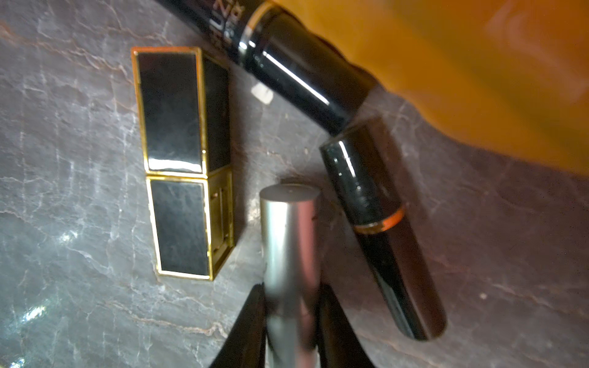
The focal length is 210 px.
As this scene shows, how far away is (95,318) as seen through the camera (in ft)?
0.391

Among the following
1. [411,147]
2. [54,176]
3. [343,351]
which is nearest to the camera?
[343,351]

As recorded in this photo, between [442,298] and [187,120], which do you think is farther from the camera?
[442,298]

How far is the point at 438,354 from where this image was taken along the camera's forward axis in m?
0.100

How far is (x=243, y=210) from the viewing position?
0.307 feet

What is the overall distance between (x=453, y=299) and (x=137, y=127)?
15.9cm

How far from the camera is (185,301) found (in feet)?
0.360

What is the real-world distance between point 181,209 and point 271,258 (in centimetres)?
3.6

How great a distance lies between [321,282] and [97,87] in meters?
0.129

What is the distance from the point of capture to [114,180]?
3.87 inches

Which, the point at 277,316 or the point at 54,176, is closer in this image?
the point at 277,316

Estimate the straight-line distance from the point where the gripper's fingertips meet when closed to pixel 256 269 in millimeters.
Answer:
21

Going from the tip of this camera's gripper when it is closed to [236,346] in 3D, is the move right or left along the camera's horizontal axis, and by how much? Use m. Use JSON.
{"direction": "left", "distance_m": 0.017}

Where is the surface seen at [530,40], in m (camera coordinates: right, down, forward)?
(0.078, -0.042, 0.067)

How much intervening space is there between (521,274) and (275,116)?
0.398 feet

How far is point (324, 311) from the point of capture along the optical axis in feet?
0.252

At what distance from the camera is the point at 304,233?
2.82 inches

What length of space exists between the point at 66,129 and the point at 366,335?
17.0 cm

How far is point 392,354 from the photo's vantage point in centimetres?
10.3

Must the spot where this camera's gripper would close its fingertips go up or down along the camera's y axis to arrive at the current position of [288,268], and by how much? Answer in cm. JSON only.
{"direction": "up", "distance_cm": 2.1}

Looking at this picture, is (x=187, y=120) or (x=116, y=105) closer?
(x=187, y=120)

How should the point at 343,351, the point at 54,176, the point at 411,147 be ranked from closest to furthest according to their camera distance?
the point at 343,351, the point at 411,147, the point at 54,176

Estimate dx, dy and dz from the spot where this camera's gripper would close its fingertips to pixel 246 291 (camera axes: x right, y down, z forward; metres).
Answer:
(-0.023, 0.002, 0.009)

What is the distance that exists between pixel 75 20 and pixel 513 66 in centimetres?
16.5

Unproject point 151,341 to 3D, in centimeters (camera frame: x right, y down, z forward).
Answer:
(-8.0, 8.7, 11.9)

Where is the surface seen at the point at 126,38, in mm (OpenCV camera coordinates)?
(-66, -53, 84)

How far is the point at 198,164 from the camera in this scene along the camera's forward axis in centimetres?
6.8
